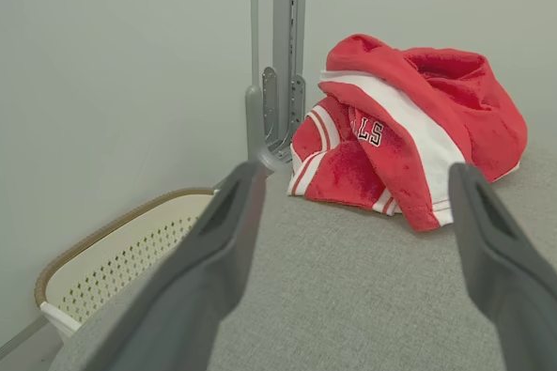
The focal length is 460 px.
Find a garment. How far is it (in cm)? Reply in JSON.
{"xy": [414, 114], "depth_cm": 37.7}
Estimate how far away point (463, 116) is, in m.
0.383
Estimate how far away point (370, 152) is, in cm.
35.9
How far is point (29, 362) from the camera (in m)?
0.562
